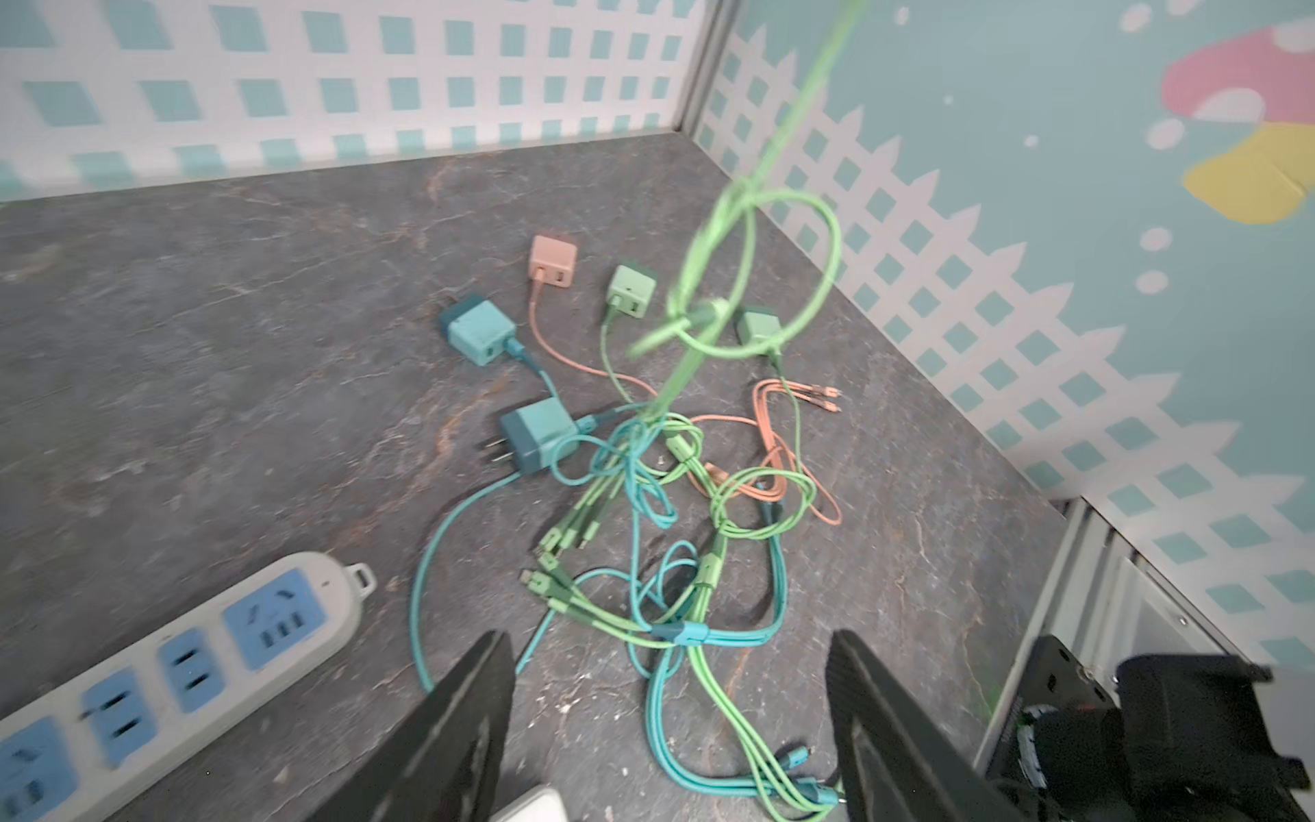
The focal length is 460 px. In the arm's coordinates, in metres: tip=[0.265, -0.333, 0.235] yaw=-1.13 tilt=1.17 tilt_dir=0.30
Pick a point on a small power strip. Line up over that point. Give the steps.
Small power strip: at (166, 714)
Spot straight below the gripper: (536, 747)
Gap right in the image ≈ -0.163 m
Gap up in the image ≈ 0.007 m
Image right, in the arm's axes = (cos(yaw), sin(yaw)) = (cos(-1.13), sin(-1.13)) = (0.427, -0.904)
Image up, in the arm's axes = (-sin(yaw), cos(yaw)) = (0.904, 0.427)
Move = gap right · image right + gap up · image up = -0.163 · (0.427, -0.904) + 0.007 · (0.904, 0.427) = (-0.063, 0.150) m
Target = tip + move = (0.265, -0.333) + (-0.063, 0.150) = (0.202, -0.183) m
Distance to move = √((-0.063)² + 0.150²) = 0.163 m
Lined up before moving (within 0.02 m)? 0.163 ≥ 0.02, so no
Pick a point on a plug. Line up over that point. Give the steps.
Plug: at (550, 252)
Spot straight below the gripper: (536, 747)
Gap right in the image ≈ -0.050 m, after correcting for the viewing angle (in raw pixels, the point is right of the landing spot)
Gap up in the image ≈ 0.356 m
Image right, in the arm's axes = (cos(yaw), sin(yaw)) = (cos(-1.13), sin(-1.13)) = (0.427, -0.904)
Image up, in the arm's axes = (-sin(yaw), cos(yaw)) = (0.904, 0.427)
Move = gap right · image right + gap up · image up = -0.050 · (0.427, -0.904) + 0.356 · (0.904, 0.427) = (0.300, 0.197) m
Target = tip + move = (0.265, -0.333) + (0.300, 0.197) = (0.565, -0.136) m
Distance to move = √(0.300² + 0.197²) = 0.359 m
Lined up before moving (within 0.02 m)? 0.359 ≥ 0.02, so no
